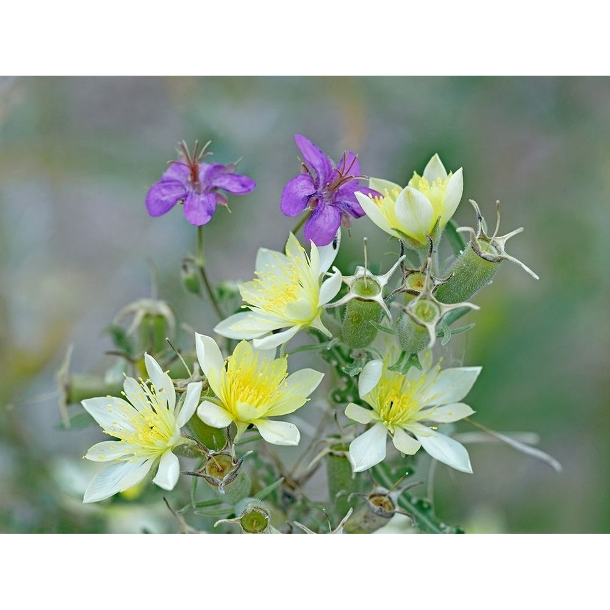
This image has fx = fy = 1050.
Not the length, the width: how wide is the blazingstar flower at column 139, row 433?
37mm
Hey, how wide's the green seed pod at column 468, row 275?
9mm
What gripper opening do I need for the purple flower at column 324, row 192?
25mm
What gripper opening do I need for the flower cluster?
117mm
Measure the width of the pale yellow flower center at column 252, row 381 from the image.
17mm
